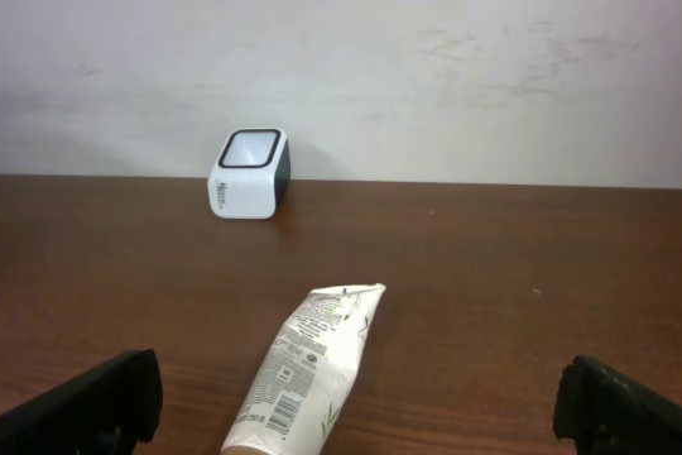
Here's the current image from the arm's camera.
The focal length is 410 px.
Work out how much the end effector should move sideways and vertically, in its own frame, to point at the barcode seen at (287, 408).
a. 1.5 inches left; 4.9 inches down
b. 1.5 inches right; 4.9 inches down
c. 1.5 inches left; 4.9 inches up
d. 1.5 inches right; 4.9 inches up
a
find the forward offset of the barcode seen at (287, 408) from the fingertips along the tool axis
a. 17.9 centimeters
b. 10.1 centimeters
b
